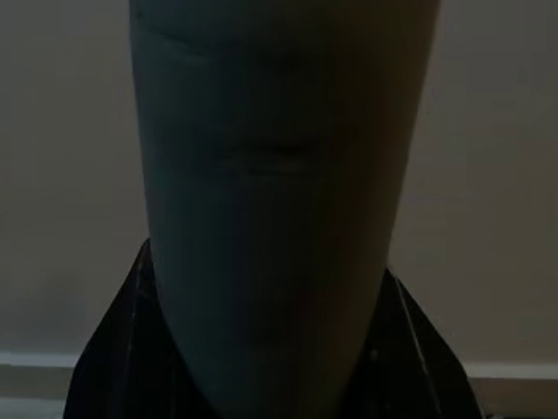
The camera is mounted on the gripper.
- Give the 3D distance separating the thick grey broom handle located at [269, 179] and pixel [138, 394]. Give it in cm. Just the number.
= 2.5
- Is pixel [160, 252] at less than 3 centimeters from the camera?
= no
- Give me the depth of pixel [353, 358]. Give it in cm. Just the number.
= 7.1
